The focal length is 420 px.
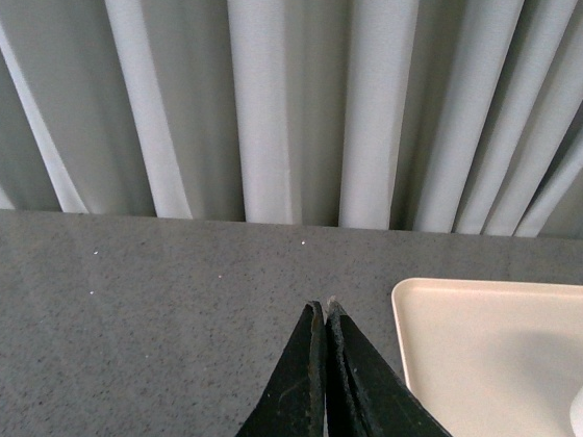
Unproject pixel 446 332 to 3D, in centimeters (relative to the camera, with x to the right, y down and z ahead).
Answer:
(15.4, 11.4, 41.4)

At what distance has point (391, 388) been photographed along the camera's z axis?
70 mm

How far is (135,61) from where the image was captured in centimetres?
44.0

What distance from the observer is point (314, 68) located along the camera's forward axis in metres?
0.47

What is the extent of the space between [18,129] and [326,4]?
1.399 ft

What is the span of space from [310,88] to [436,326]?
0.959 ft

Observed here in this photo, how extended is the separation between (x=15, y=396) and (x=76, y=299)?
0.398 ft

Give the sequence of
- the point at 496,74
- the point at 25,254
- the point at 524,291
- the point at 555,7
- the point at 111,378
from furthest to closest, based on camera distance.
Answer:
the point at 25,254 → the point at 524,291 → the point at 496,74 → the point at 555,7 → the point at 111,378

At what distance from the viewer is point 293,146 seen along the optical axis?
19.65 inches

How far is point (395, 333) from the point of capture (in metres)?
0.41

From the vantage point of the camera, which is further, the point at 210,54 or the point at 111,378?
the point at 210,54

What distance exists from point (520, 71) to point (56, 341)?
0.53 metres

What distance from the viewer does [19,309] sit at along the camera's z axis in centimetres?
43.0

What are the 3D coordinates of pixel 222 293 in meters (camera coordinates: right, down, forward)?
(-0.076, 0.083, 0.455)

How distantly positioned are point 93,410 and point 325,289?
0.830 ft

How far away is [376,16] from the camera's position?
40.8 centimetres

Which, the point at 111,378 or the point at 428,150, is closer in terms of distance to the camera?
the point at 111,378

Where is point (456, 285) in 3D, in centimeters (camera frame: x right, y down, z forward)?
(18.4, 7.5, 46.5)

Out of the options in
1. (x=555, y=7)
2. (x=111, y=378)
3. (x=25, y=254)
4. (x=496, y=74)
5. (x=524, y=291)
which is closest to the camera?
(x=111, y=378)

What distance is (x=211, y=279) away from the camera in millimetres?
477

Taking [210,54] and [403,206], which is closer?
[210,54]

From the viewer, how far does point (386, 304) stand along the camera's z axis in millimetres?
448

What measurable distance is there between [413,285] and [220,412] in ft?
0.82
